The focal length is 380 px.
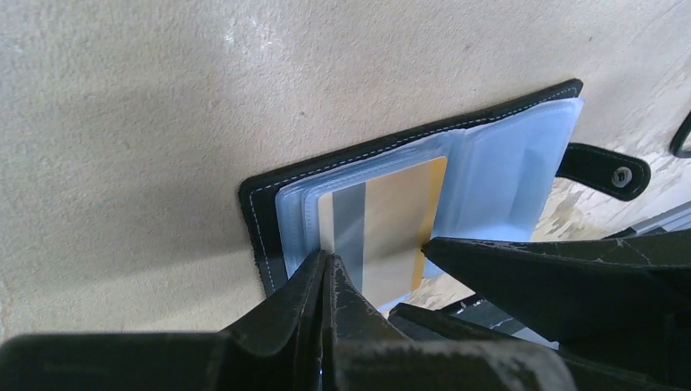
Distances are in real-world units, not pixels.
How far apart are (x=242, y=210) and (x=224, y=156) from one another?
2.3 cm

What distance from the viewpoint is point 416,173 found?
0.489ft

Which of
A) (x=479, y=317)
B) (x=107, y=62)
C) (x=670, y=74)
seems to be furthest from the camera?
(x=479, y=317)

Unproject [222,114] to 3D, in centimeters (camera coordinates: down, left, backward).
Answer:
(-2.2, 3.3, -10.4)

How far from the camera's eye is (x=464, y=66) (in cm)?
13.4

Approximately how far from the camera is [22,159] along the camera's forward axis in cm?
8.8

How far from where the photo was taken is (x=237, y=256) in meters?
0.144

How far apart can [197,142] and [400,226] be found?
3.58 inches

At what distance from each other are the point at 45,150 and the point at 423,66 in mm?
107

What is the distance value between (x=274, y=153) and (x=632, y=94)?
20.4cm

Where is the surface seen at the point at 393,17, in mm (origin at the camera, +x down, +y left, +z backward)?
(-51, -14, -109)

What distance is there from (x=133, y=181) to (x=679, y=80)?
0.290 m

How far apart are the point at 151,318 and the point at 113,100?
0.091 m

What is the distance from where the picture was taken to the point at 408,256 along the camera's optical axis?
0.592 ft

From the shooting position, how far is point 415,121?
14.1cm

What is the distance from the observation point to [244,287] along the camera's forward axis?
0.521ft

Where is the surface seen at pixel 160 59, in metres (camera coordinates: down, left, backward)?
(-0.031, 0.042, -0.088)

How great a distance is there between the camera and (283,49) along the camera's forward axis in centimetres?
10.0

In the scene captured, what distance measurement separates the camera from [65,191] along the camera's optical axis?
0.097m

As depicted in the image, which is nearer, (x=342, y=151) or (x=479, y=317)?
(x=342, y=151)

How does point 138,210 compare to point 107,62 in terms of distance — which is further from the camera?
point 138,210

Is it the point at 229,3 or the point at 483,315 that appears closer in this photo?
the point at 229,3

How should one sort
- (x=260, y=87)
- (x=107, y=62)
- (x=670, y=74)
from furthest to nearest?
(x=670, y=74), (x=260, y=87), (x=107, y=62)
